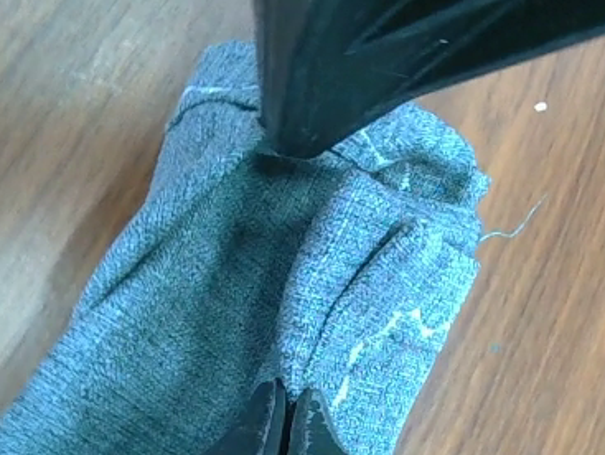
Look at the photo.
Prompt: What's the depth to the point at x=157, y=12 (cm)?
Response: about 18.6 centimetres

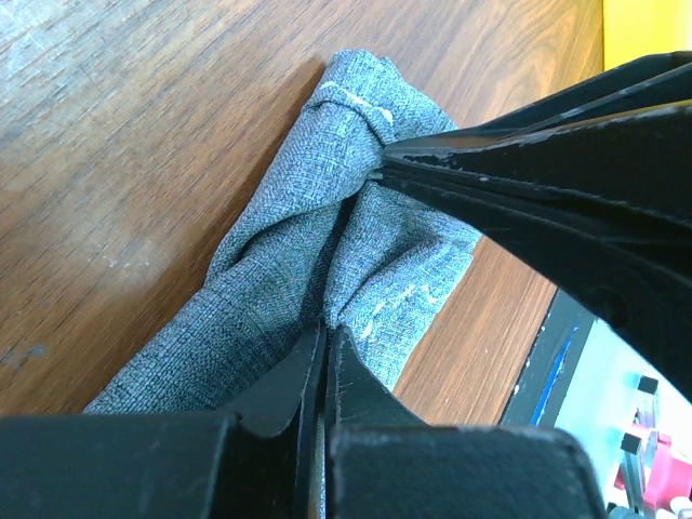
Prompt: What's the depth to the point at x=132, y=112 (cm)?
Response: about 10.3 centimetres

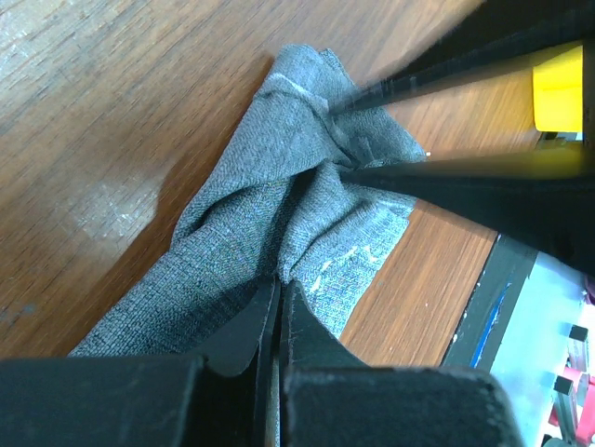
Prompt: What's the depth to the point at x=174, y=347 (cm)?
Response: about 11.4 centimetres

